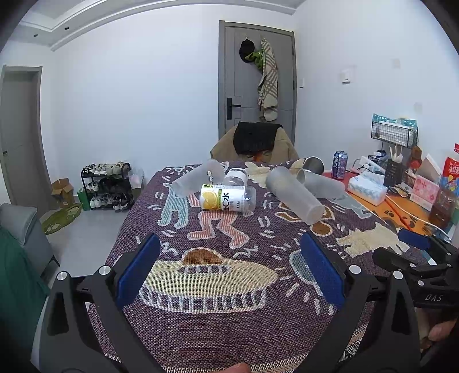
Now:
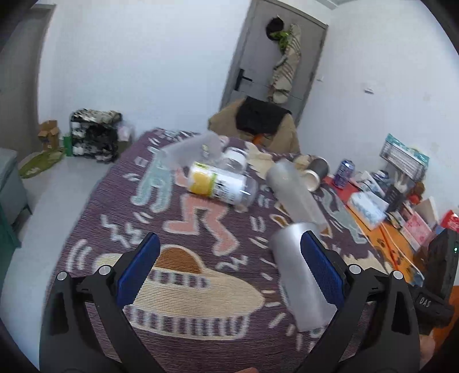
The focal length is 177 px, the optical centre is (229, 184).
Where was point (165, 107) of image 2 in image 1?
[168, 150]
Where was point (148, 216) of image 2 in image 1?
[173, 232]
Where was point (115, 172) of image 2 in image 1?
[139, 205]
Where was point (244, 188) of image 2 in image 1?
[245, 195]
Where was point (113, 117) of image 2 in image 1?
[121, 167]
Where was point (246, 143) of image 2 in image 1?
[245, 162]
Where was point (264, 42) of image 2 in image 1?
[242, 67]
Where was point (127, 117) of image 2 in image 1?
[134, 165]
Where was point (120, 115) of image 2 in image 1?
[128, 164]
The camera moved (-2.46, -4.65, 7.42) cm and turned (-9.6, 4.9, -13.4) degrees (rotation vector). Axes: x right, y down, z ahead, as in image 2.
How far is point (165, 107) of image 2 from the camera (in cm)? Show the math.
Same point in image 1: (168, 150)
Lens distortion: too large to triangulate
Estimated depth ≈ 159.4 cm
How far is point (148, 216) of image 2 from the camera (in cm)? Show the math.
Same point in image 1: (173, 232)
Lens distortion: too large to triangulate
Estimated depth ≈ 27.9 cm
